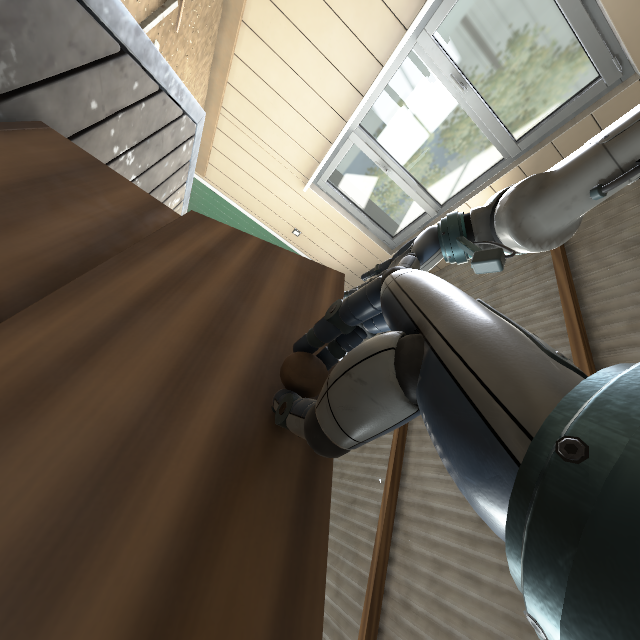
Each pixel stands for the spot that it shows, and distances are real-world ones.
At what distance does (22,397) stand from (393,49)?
7.556 feet

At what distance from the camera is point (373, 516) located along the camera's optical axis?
1.850 meters

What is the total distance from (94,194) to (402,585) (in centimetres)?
209.6

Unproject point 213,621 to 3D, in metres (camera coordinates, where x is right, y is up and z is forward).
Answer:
(-0.039, -0.110, 0.098)

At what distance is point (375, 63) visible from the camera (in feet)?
5.541

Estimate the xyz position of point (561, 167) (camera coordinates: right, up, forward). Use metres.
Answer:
(0.235, 0.149, 0.262)

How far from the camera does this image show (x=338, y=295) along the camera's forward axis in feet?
0.980

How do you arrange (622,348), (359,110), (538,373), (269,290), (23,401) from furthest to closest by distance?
(359,110)
(622,348)
(269,290)
(23,401)
(538,373)

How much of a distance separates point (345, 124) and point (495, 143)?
1.068 meters

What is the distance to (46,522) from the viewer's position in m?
0.100

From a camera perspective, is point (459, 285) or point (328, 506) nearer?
point (328, 506)

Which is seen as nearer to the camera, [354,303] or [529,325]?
[354,303]

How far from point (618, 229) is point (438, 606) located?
7.341 feet

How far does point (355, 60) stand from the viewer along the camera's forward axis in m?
1.708

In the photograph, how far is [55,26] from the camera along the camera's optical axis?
0.238 metres

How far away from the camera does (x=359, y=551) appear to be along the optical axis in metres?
1.782

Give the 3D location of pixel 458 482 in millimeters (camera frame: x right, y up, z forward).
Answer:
(31, -37, 61)

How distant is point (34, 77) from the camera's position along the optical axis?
9.71 inches

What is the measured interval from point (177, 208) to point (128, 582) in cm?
82.6

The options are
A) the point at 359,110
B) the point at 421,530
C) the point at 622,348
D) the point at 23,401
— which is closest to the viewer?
the point at 23,401

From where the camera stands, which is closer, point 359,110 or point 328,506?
point 328,506

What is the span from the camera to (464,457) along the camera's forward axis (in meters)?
0.057

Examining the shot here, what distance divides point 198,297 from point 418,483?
1958 mm
